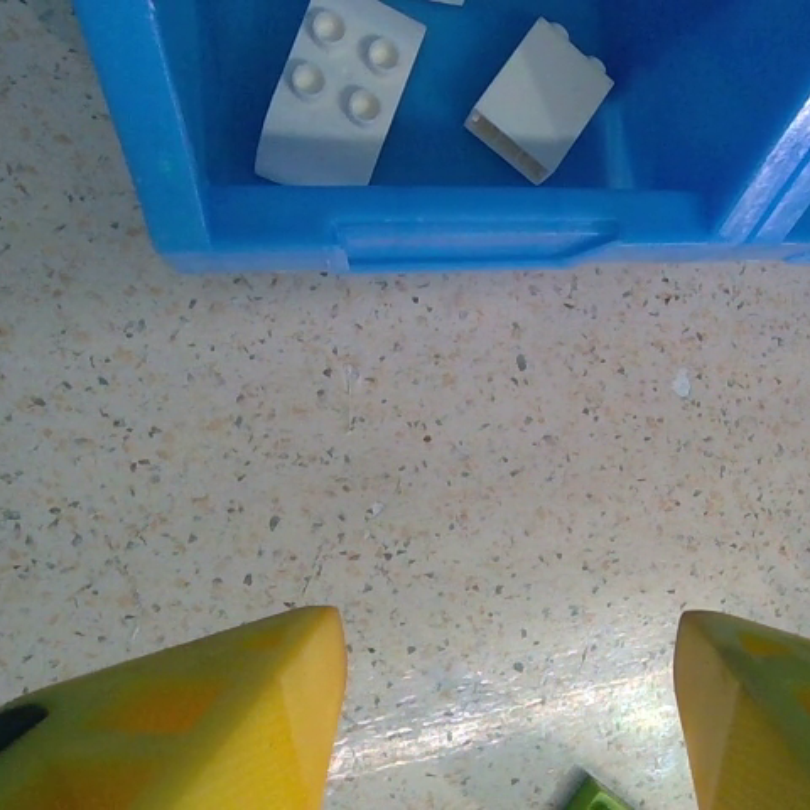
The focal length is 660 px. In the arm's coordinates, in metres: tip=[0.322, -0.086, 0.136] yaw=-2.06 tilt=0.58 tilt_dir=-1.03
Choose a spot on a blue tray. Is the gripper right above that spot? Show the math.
Blue tray: pixel (733, 117)
Spot straight below the gripper: (384, 516)
Error right in the picture ~ 0.079 m
Error up in the picture ~ 0.111 m
Picture right, in the arm's axes = (cos(yaw), sin(yaw)) = (cos(-2.06), sin(-2.06)) = (-0.470, -0.883)
Picture up, in the arm's axes = (-sin(yaw), cos(yaw)) = (0.883, -0.470)
Move = error right * picture right + error up * picture up = 0.079 * (-0.470, -0.883) + 0.111 * (0.883, -0.470) = (0.061, -0.122) m
Goal = tip + move = (0.322, -0.086) + (0.061, -0.122) = (0.383, -0.208) m
Distance to move = sqrt(0.061**2 + (-0.122)**2) = 0.136 m
Lined up (within 0.02 m)? 0.136 >= 0.02, so no
